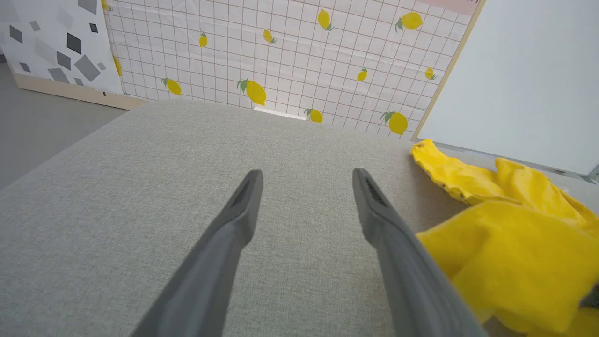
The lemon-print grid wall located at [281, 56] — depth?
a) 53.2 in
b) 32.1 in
b) 32.1 in

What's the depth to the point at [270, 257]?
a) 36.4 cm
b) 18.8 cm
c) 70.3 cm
b) 18.8 cm

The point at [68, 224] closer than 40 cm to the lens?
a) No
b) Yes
b) Yes

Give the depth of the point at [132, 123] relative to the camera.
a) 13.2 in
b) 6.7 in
a) 13.2 in

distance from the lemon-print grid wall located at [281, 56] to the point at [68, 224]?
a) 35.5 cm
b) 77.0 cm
b) 77.0 cm

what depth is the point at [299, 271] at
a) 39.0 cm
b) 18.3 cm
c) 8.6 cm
b) 18.3 cm

